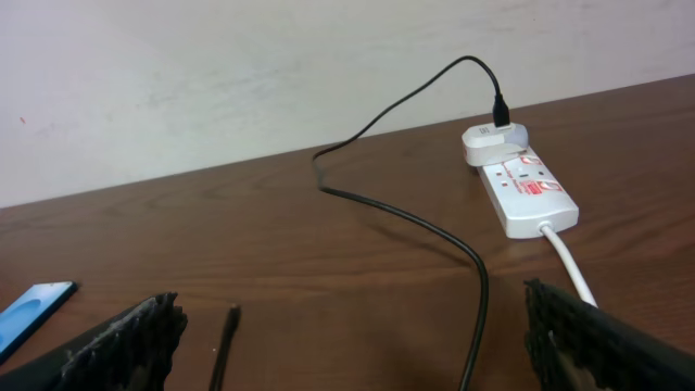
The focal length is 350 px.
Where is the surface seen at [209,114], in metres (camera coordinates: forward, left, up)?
(0.619, 0.237, 0.139)

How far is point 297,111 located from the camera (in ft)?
1.986

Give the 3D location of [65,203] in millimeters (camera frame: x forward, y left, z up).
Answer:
(723, 577, -20)

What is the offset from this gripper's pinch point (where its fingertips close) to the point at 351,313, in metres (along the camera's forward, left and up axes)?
(0.211, -0.007, -0.069)

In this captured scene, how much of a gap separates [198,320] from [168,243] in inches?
7.01

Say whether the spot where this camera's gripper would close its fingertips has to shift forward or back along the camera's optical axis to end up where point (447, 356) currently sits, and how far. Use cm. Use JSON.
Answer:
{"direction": "forward", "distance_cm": 15.6}

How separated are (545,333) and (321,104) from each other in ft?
1.802

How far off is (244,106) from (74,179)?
40.8 centimetres

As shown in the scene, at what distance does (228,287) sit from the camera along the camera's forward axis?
374 millimetres

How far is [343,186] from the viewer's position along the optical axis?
0.491 m

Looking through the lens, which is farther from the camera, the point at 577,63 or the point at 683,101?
the point at 577,63

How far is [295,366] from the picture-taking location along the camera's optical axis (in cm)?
27.5

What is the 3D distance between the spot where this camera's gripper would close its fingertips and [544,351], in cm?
5.2

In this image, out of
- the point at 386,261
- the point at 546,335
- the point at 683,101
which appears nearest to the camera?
the point at 546,335

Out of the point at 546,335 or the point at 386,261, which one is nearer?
the point at 546,335

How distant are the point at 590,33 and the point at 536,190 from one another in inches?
13.31

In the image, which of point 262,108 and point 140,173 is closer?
point 262,108

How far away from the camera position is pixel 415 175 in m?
0.468

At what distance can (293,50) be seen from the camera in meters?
0.554

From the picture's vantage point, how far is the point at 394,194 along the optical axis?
443mm

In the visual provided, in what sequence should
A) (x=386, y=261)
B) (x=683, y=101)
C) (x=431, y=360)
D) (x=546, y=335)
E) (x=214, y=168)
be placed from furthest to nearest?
(x=214, y=168)
(x=683, y=101)
(x=386, y=261)
(x=431, y=360)
(x=546, y=335)

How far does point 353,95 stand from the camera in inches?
23.03

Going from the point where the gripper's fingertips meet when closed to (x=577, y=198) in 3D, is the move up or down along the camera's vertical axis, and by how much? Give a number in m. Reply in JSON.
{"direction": "up", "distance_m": 0.030}

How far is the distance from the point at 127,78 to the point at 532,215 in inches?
25.25

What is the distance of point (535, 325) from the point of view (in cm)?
9.2

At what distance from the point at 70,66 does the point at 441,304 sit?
2.272 ft

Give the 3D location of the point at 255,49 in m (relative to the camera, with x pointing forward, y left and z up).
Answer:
(0.557, 0.140, 0.229)
